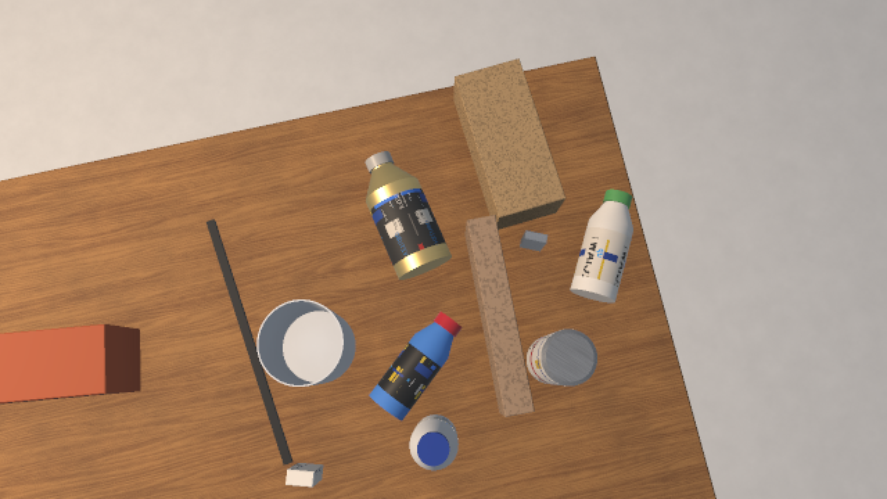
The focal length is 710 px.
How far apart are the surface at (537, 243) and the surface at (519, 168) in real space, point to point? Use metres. about 0.084m
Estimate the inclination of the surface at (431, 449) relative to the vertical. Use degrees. about 90 degrees
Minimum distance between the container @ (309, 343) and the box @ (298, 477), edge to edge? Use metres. about 0.085m
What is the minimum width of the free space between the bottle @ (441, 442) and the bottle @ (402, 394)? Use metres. about 0.015m
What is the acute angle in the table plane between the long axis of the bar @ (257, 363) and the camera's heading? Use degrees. about 19 degrees
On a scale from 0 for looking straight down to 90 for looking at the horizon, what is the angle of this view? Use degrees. about 10 degrees
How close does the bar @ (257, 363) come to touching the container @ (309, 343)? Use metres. about 0.026m
